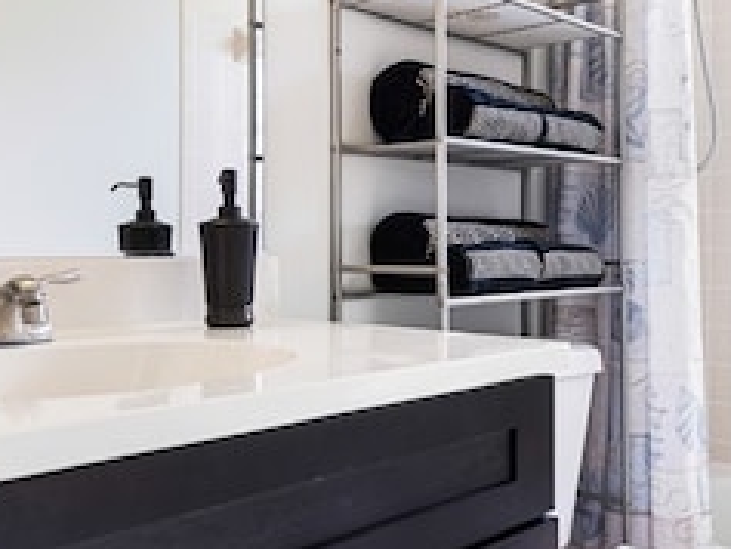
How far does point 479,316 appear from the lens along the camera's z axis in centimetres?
197

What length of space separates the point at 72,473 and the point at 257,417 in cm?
16

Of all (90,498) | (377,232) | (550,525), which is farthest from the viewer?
(377,232)

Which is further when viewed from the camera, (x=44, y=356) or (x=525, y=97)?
(x=525, y=97)

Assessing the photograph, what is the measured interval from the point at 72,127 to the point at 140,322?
0.96 ft

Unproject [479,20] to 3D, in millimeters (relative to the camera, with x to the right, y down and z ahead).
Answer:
(236, -512, 1783)

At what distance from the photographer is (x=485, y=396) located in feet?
3.14

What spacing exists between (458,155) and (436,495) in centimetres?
101

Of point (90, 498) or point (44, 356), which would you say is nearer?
point (90, 498)

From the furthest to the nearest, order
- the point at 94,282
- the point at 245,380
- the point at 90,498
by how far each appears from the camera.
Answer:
1. the point at 94,282
2. the point at 245,380
3. the point at 90,498

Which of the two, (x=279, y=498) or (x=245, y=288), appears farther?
(x=245, y=288)

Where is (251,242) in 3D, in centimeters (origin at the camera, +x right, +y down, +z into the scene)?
(-16, -5, 130)

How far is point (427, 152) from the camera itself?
1639 mm

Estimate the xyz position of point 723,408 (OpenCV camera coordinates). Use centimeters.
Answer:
(108, 40, 259)

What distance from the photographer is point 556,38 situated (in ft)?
6.26

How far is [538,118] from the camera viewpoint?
1646 millimetres

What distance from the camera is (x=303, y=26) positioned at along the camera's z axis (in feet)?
5.11

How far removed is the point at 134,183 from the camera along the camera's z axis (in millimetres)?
1329

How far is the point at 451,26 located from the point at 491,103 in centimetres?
31

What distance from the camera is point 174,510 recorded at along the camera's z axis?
689 millimetres

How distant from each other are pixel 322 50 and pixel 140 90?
0.39 meters

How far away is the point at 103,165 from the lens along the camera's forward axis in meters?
1.30

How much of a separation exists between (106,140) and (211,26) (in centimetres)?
26
